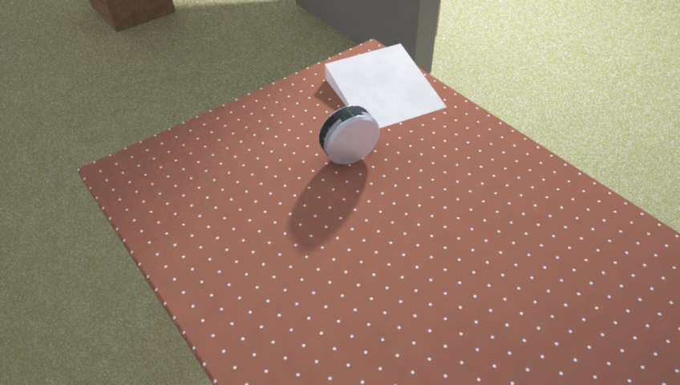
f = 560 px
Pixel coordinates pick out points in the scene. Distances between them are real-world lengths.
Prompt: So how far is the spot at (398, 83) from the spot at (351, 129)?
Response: 209 mm

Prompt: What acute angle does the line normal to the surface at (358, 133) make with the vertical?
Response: 90°

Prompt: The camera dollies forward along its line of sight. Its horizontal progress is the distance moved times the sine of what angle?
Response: 44°

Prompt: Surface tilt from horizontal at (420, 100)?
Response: 11°

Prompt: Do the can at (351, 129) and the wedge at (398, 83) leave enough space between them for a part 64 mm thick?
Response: no

